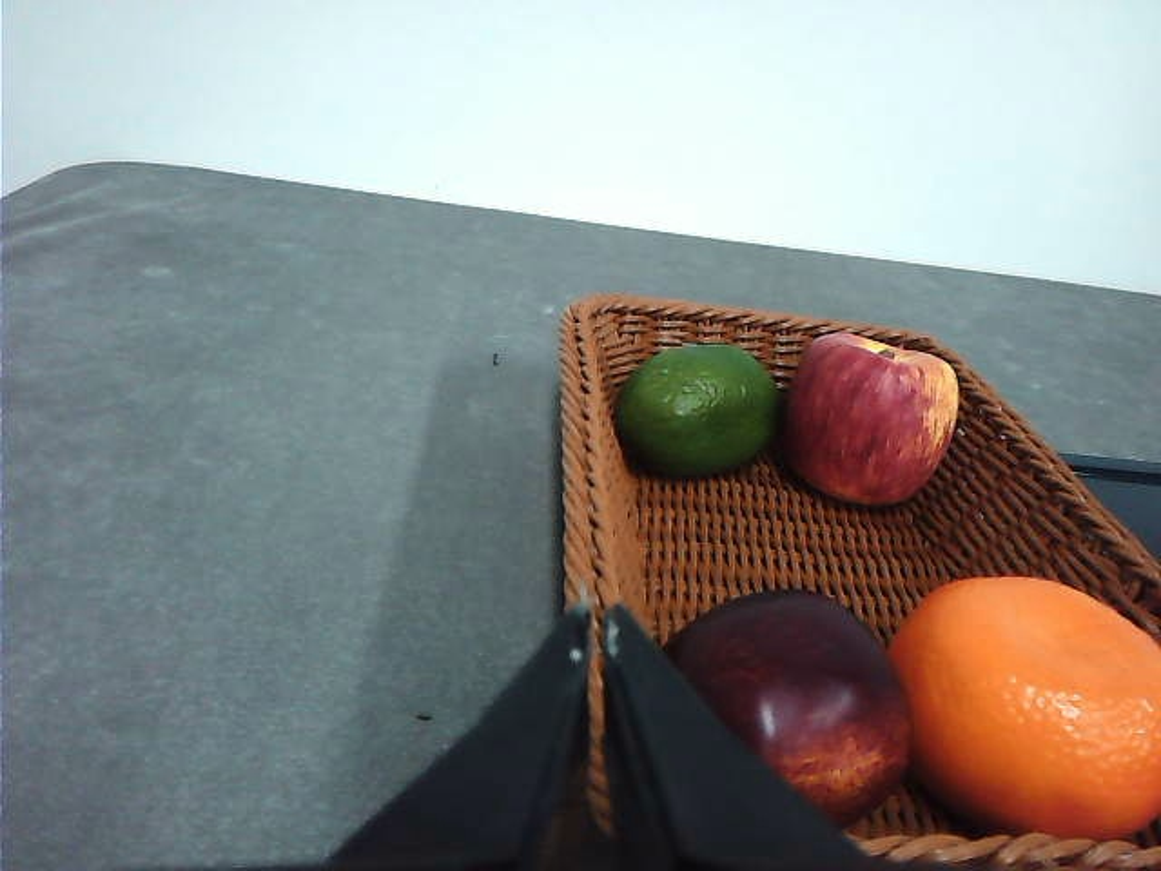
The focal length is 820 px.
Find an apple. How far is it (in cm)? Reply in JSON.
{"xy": [873, 407], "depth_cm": 33.5}
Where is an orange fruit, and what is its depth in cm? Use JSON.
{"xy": [1029, 681], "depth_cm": 21.2}
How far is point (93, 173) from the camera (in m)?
0.644
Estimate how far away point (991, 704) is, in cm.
21.2
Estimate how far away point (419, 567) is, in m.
0.314
